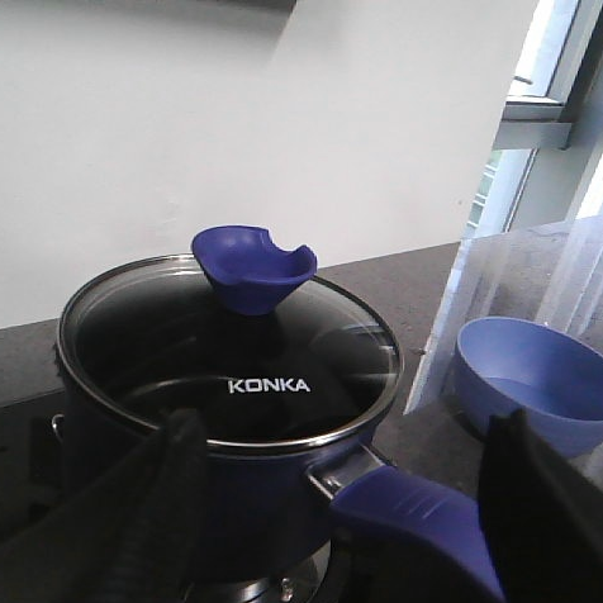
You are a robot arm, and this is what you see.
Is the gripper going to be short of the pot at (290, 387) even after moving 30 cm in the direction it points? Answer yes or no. No
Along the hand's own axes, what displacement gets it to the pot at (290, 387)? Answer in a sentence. Measured from the fingertips in gripper coordinates, the pot at (290, 387) lies 0.9 in to the left, 2.7 in down and 5.6 in forward.
